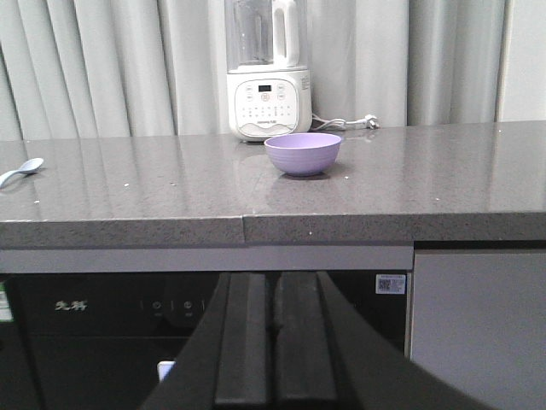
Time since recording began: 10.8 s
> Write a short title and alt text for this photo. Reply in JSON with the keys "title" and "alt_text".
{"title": "Kitchen Counter with Blender and Bowl", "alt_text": "A white blender, a purple bowl and a pale spoon on a grey counter, with a dark gripper in the foreground."}
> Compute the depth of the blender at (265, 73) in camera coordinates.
The blender at (265, 73) is at a depth of 37.5 inches.
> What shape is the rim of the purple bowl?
The bowl's rim is round.
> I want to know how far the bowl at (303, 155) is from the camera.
The distance between the lens and the bowl at (303, 155) is 26.7 inches.
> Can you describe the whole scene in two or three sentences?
A grey stone-look counter holds a white blender, a purple bowl and a pale spoon, with light curtains behind them. Below the counter are a glossy black front with white markings and a plain grey panel. Dark gripper parts reach up from the bottom of the view.
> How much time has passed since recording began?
10.8 seconds
